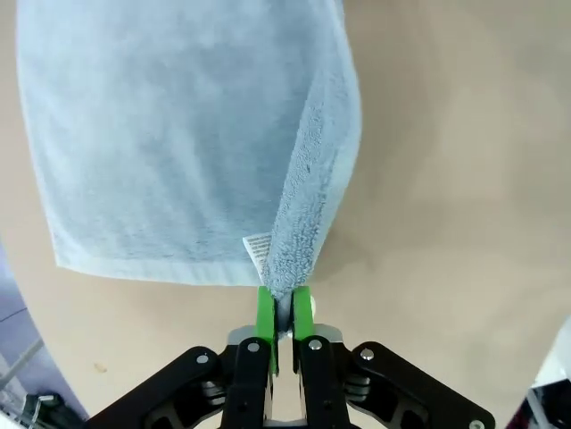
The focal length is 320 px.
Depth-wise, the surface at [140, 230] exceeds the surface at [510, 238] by 0.039 metres.
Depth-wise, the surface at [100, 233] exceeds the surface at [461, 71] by 0.079 metres.
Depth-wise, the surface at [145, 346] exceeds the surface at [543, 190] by 0.107 metres.
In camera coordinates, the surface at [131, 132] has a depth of 0.205 metres.
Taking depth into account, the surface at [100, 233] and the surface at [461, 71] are 0.291 metres apart.
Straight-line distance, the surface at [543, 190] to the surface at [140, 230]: 0.303 metres.
